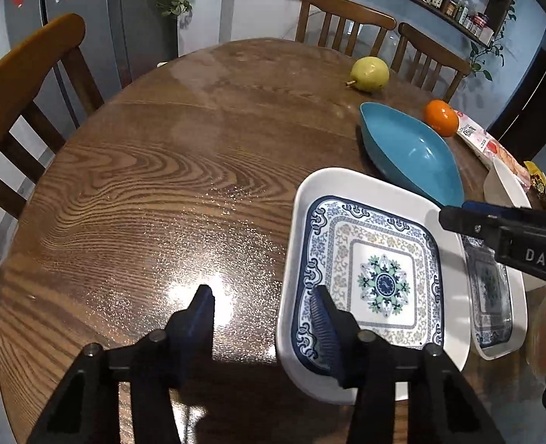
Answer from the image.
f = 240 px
camera depth of point (450, 125)	25 centimetres.
front-most of point (251, 38), point (113, 247)	Point (113, 247).
camera range to point (267, 282)	13 centimetres.
point (284, 125) depth beyond point (355, 379)	15 centimetres.
point (98, 269) observed depth	12 centimetres.
estimated 3D distance, point (284, 125) to point (267, 282)	15 centimetres.
